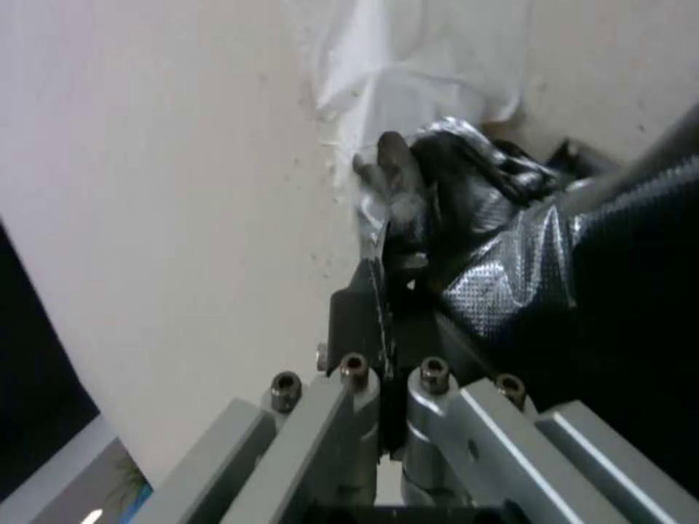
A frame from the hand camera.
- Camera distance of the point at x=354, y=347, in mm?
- 108 millimetres
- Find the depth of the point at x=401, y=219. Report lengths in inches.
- 5.3 inches
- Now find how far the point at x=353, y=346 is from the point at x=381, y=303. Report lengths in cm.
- 1.9 centimetres
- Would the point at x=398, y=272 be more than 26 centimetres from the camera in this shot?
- no
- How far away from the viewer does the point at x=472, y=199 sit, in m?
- 0.133 metres
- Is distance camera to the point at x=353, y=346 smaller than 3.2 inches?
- no
